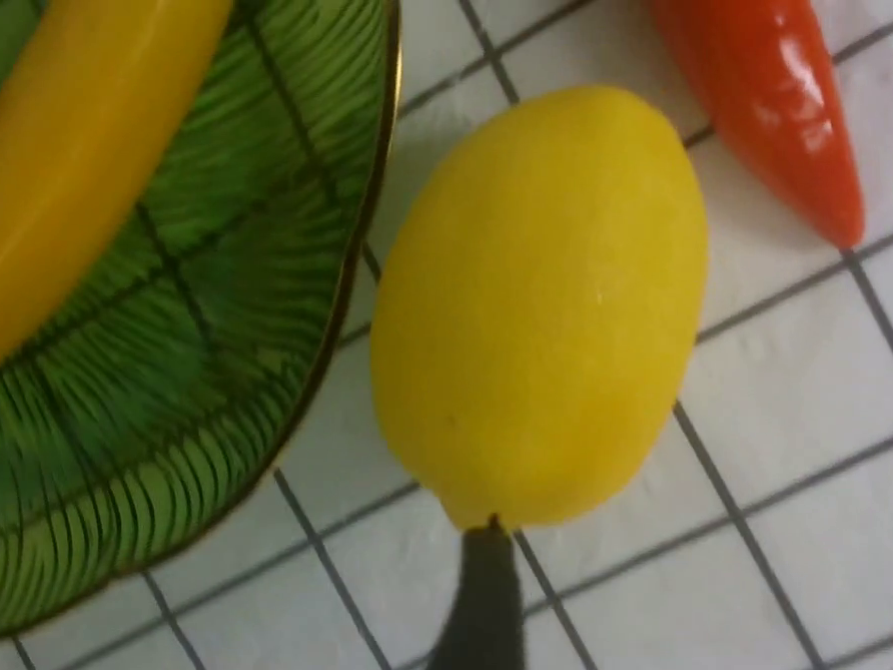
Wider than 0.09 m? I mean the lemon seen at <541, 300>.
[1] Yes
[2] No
2

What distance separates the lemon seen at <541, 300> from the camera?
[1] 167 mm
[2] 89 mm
1

